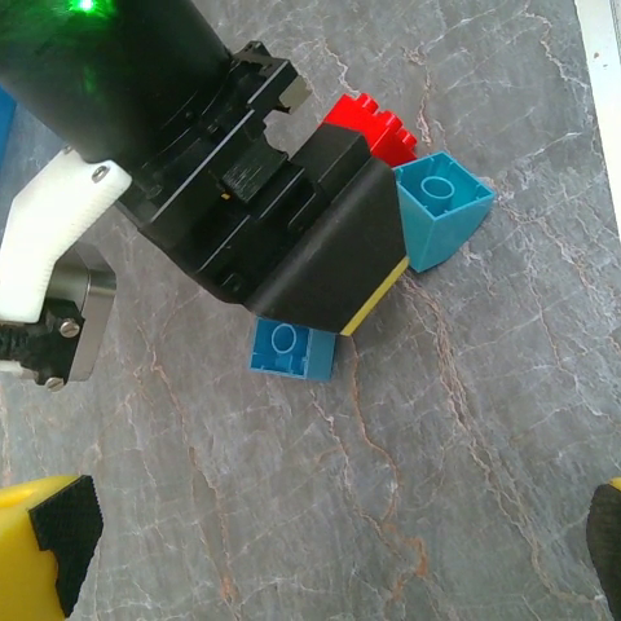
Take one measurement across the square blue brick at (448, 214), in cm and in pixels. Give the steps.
Actual size ≈ 4.1 cm
Edges: (439, 153), (455, 251)
Size in the image = √((455 - 439)² + (251 - 153)²) = 99 px
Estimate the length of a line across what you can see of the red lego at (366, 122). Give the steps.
Actual size ≈ 3.9 cm
Edges: (338, 103), (414, 154)
Size in the image = √((414 - 338)² + (154 - 103)²) = 92 px
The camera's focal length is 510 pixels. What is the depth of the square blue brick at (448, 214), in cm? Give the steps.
Distance from the camera = focal length × actual size / size in the image = 510 × 4.1 / 99 = 21.1 cm
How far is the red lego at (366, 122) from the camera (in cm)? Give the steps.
Distance from the camera = focal length × actual size / size in the image = 510 × 3.9 / 92 = 21.6 cm
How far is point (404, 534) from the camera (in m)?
0.201
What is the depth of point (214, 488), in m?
0.255
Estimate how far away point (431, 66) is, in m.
0.231
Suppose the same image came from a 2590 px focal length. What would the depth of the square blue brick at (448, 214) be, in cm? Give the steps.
Distance from the camera = focal length × actual size / size in the image = 2590 × 4.1 / 99 = 107.3 cm
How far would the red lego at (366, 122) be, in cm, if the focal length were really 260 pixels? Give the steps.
Distance from the camera = focal length × actual size / size in the image = 260 × 3.9 / 92 = 11.0 cm
